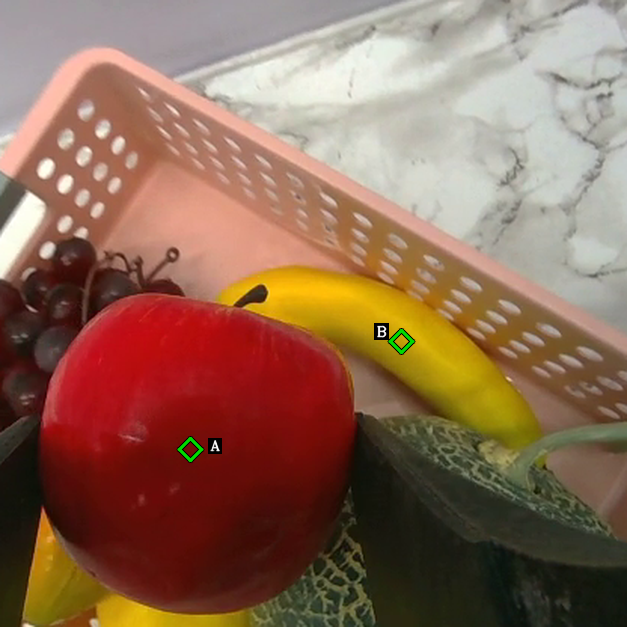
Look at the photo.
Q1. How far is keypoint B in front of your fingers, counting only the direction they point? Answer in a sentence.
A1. Only counting the approach direction, keypoint B is forward of the fingertip plane by 7.9 centimetres.

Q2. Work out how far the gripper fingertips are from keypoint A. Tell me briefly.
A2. Distance from the fingertips to keypoint A: 4.1 centimetres.

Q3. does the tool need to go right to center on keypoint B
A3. Yes

